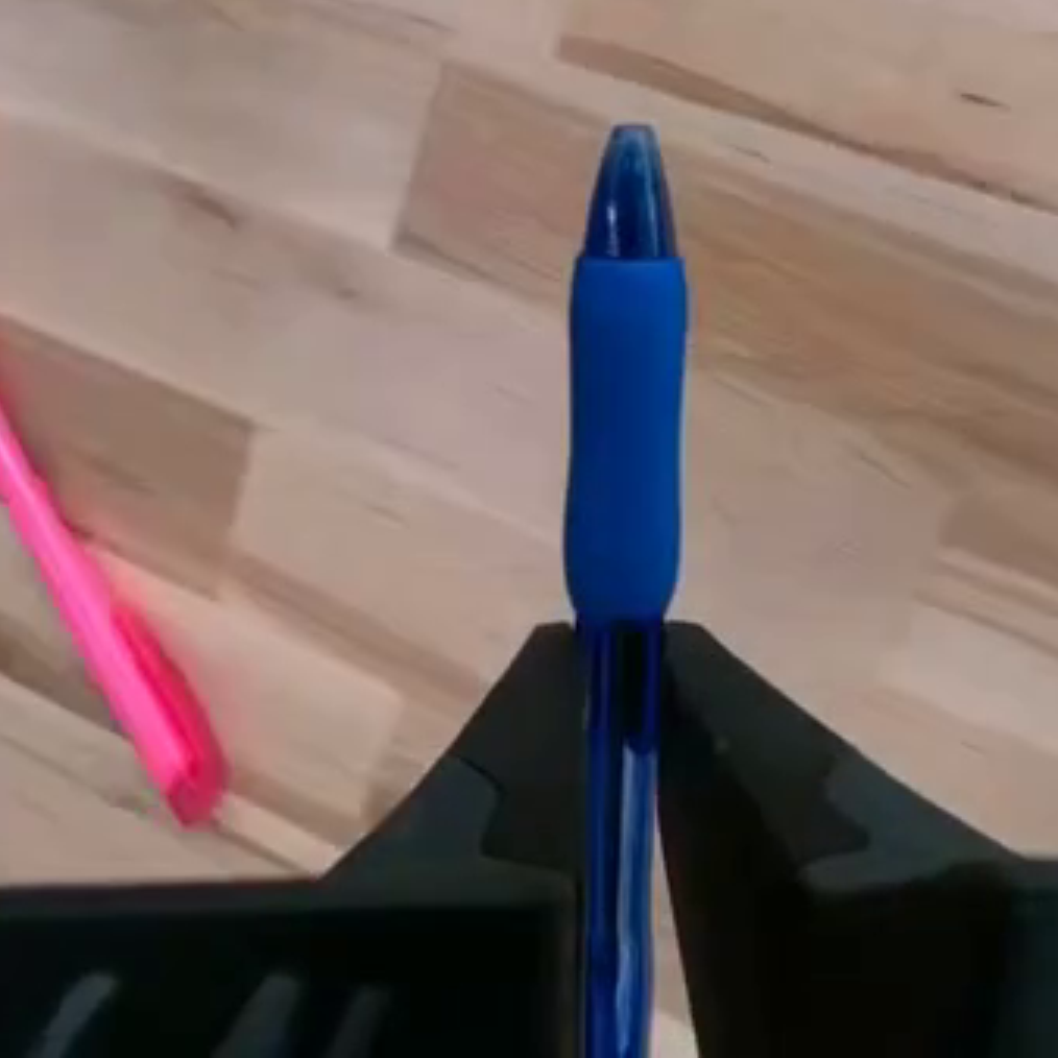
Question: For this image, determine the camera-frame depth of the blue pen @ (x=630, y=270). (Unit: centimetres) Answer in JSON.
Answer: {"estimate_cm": 8.6}

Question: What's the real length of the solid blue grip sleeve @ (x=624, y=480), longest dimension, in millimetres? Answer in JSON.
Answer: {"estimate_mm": 32}

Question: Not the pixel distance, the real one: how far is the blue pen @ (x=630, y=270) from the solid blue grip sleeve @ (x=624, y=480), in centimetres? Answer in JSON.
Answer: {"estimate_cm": 1.8}

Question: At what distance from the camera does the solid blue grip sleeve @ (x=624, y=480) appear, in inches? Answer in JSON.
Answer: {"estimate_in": 3.5}

